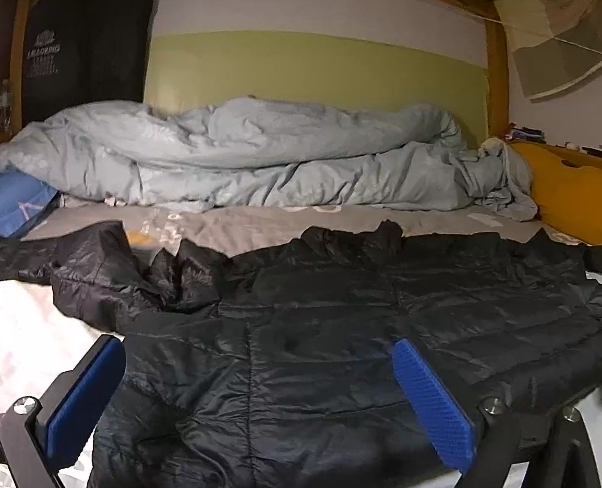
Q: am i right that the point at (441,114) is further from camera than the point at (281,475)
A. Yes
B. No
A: A.
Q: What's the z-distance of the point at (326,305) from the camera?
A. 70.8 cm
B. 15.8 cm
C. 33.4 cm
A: C.
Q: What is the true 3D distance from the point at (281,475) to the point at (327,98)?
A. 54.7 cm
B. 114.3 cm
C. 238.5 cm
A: B.
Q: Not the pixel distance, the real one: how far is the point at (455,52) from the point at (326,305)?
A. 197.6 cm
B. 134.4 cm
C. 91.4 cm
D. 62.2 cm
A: B.
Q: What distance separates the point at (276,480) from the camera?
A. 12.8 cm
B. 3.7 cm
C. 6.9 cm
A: A.
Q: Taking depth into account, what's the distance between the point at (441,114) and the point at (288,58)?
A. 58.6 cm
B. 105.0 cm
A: A.
